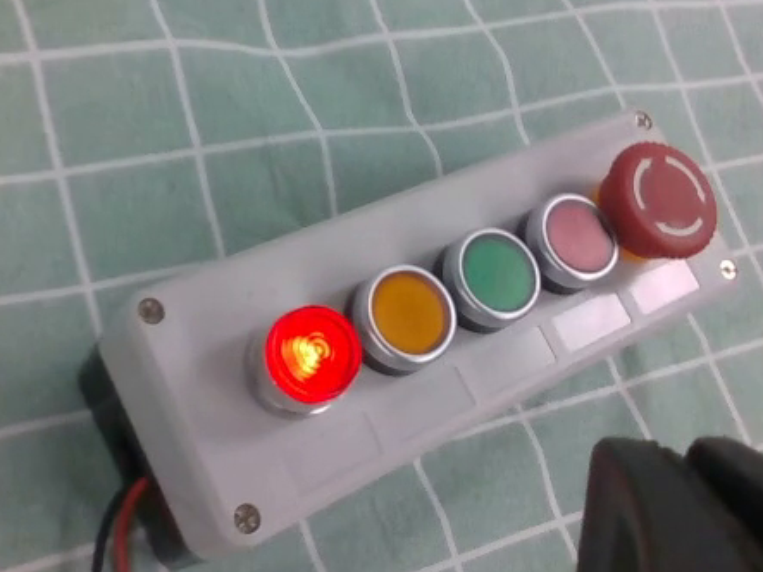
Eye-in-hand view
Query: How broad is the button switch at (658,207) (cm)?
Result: The button switch at (658,207): about 3.6 cm.
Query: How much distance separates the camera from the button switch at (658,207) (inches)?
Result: That's 12.2 in.
